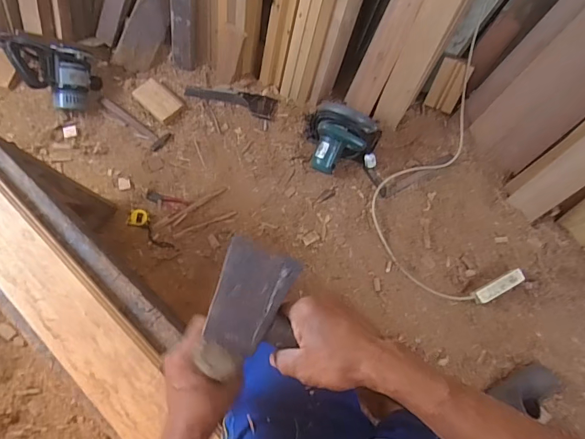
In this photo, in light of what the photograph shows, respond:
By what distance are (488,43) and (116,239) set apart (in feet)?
4.41

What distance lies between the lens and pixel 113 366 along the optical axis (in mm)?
612

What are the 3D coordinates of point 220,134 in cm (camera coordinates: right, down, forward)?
(-26.1, -30.7, 146.7)

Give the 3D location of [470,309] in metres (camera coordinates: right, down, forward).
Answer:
(0.548, 0.277, 1.259)

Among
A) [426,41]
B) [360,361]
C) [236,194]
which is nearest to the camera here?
[360,361]

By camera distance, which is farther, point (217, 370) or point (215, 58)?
point (215, 58)

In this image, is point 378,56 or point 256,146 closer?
point 378,56

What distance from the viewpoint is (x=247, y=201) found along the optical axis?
138.9 centimetres

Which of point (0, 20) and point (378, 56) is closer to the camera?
point (378, 56)

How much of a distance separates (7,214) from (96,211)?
0.48 metres

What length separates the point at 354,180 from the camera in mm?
1370

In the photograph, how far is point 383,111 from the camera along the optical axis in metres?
1.34

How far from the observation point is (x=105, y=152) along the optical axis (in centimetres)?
143.4

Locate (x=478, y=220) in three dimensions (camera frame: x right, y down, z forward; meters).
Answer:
(0.604, 0.003, 1.321)

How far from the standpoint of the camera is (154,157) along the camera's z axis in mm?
1432

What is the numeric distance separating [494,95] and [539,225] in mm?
448

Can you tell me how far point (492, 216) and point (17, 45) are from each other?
1589 mm

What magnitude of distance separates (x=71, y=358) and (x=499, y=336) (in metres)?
1.17

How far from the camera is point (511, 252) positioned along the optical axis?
128.5 centimetres

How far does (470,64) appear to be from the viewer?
4.400ft

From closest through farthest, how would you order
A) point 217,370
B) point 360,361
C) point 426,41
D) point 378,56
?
point 360,361, point 217,370, point 426,41, point 378,56

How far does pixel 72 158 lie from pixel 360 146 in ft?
3.24

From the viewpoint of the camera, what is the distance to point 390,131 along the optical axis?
1.36m
